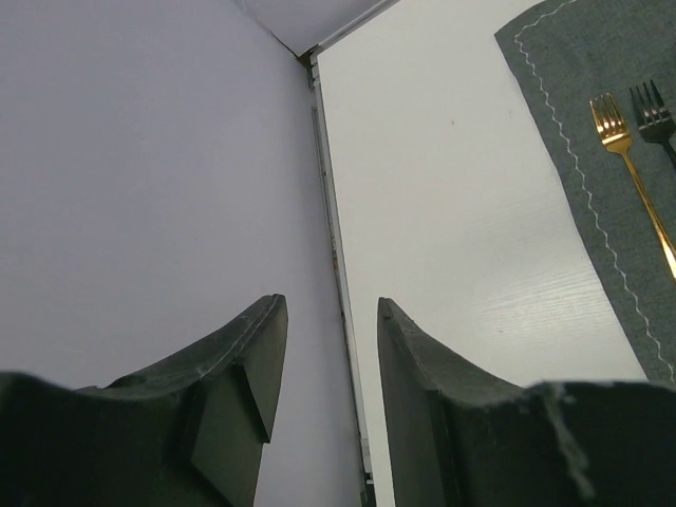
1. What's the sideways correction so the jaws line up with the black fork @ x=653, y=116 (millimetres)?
307 mm to the right to line up with the black fork @ x=653, y=116.
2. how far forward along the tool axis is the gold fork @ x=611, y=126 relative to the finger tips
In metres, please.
Estimated 0.294 m.
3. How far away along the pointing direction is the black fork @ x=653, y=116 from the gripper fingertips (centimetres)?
28.4 cm forward.
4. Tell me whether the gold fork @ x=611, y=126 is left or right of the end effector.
Right for the gold fork @ x=611, y=126.
